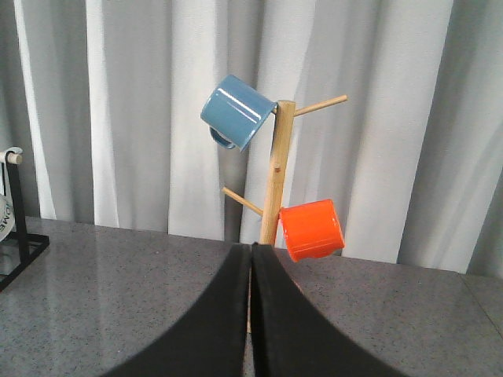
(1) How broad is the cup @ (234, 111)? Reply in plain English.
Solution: The real width of the cup @ (234, 111) is roughly 6.6cm.
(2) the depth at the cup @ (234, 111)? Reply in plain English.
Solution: The estimated depth of the cup @ (234, 111) from the camera is 44.3cm.
